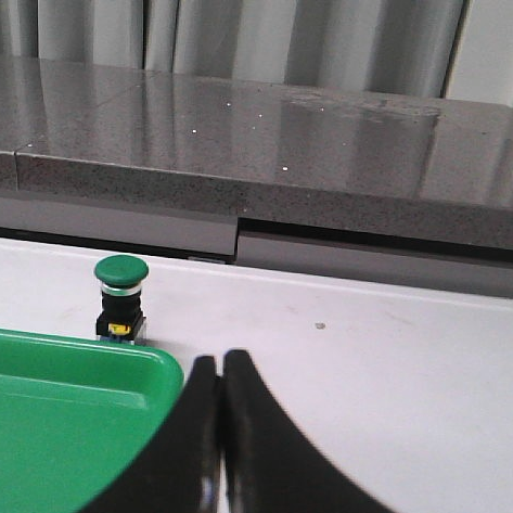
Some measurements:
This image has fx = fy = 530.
[request] Edge to edge, how wide is the green button at pixel (117, 270)? Round it.
[reply] 4 cm
